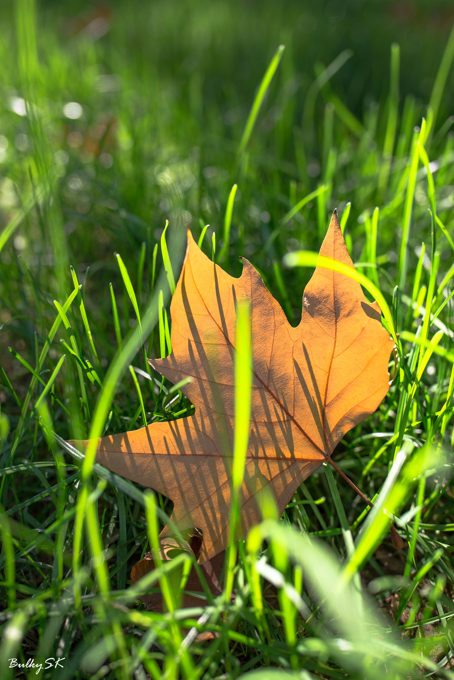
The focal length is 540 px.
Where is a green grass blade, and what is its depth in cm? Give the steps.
Position in the image: (408, 207)
Edge pixels: (400, 290), (423, 120)
Apparent size = √((423 − 400)² + (290 − 120)²) = 172 px
Actual size ≈ 8.8 cm
Distance = focal length × actual size ÷ apparent size = 540 × 8.8 ÷ 172 = 27.6 cm
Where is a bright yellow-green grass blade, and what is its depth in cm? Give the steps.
Position in the image: (260, 99)
Edge pixels: (237, 156), (280, 45)
Apparent size = √((280 − 237)² + (156 − 45)²) = 119 px
Actual size ≈ 6.9 cm
Distance = focal length × actual size ÷ apparent size = 540 × 6.9 ÷ 119 = 31.3 cm
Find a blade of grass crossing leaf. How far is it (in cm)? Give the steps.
Position in the image: (240, 425)
Edge pixels: (226, 602), (246, 300)
Apparent size = √((246 − 226)² + (602 − 300)²) = 303 px
Actual size ≈ 8.6 cm
Distance = focal length × actual size ÷ apparent size = 540 × 8.6 ÷ 303 = 15.3 cm
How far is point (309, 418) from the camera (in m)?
0.213
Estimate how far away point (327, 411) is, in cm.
21.4
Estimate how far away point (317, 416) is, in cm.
21.3
